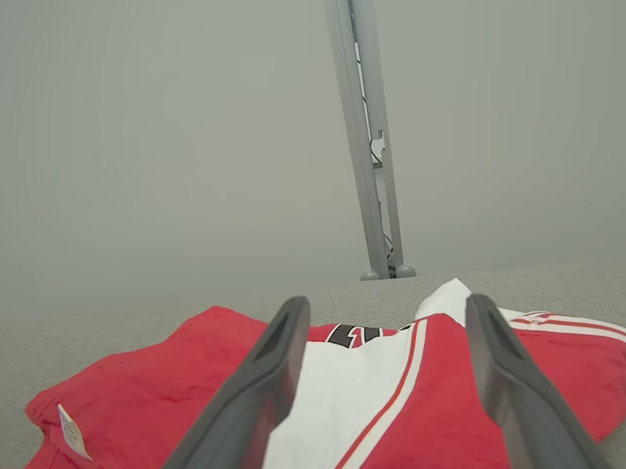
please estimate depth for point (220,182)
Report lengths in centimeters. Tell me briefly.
Point (220,182) is at a depth of 73.7 centimeters.
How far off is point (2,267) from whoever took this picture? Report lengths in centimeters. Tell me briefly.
The range from the camera to point (2,267) is 91.4 centimeters.
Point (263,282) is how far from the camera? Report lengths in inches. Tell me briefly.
From where the picture was taken, point (263,282) is about 31.4 inches away.
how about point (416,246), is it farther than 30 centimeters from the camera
yes
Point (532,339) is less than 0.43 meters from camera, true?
yes
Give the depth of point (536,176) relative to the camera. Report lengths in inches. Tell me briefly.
Point (536,176) lies at roughly 24.0 inches from the camera.
